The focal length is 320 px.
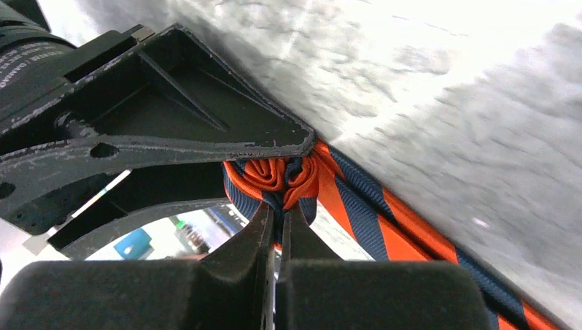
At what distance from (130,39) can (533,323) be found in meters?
0.199

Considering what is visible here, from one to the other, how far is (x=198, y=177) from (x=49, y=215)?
0.067m

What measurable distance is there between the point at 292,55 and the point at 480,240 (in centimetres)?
9.5

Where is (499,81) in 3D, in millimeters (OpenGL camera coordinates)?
(48, 19, -71)

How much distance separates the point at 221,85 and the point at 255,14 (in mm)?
40

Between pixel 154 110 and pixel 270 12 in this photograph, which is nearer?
pixel 270 12

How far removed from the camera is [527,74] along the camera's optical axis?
0.218 feet

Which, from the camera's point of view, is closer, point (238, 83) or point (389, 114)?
point (389, 114)

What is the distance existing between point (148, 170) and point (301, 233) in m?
0.108

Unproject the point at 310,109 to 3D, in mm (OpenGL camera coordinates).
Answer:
(8, 23, -131)

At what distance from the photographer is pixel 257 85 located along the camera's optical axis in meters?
0.149

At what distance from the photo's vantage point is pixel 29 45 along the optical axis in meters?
0.147

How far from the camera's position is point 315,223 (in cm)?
21.3

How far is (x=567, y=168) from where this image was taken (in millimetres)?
73

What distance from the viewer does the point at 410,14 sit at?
76 millimetres

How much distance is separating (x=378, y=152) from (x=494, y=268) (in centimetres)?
6.0

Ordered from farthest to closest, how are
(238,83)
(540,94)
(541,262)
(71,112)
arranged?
(238,83), (71,112), (541,262), (540,94)

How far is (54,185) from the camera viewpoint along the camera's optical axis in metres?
0.117

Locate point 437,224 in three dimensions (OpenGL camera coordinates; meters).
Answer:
(0.057, -0.023, -0.122)

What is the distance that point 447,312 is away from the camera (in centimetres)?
3.0

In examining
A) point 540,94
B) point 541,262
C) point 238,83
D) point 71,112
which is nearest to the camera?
point 540,94

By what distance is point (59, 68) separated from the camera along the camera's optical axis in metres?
0.126

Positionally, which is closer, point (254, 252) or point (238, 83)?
point (254, 252)
